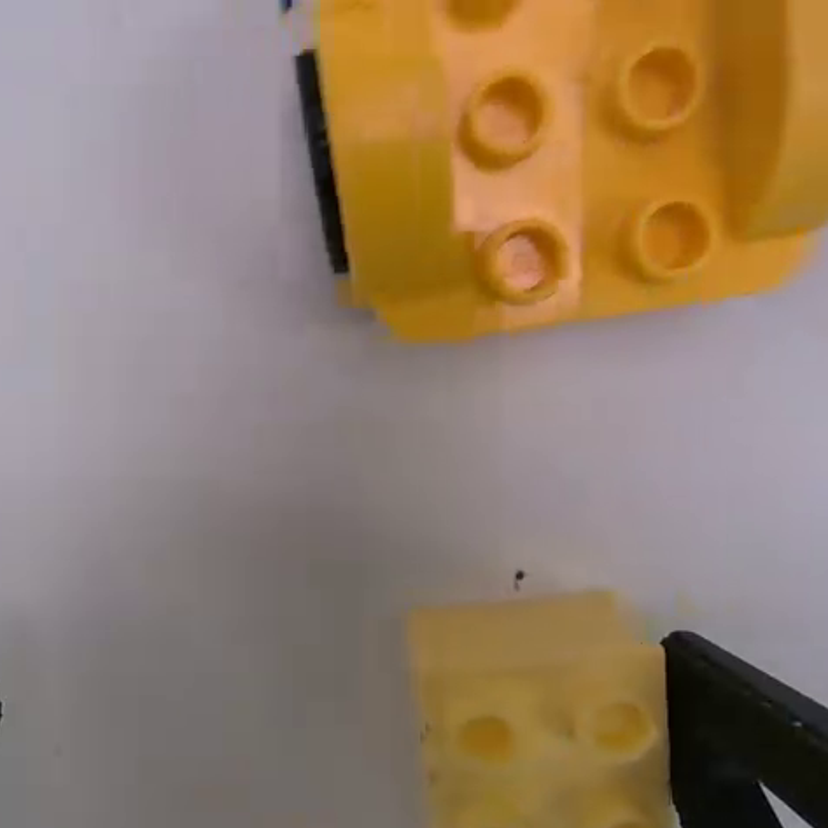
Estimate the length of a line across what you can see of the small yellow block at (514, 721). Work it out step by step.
True size ≈ 3.0 cm
Opposite edges: (420, 727), (666, 713)
Size in pixels = sqrt((666 - 420)^2 + (727 - 713)^2) = 246 px
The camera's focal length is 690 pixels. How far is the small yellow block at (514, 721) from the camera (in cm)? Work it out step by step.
Distance = focal length * true size / size in pixels = 690 * 3.0 / 246 = 8.4 cm
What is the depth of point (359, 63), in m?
0.065
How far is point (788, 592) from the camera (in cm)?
10.2
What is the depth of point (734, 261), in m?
0.076
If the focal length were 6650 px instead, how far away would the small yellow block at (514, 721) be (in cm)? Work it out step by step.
Distance = focal length * true size / size in pixels = 6650 * 3.0 / 246 = 81.1 cm
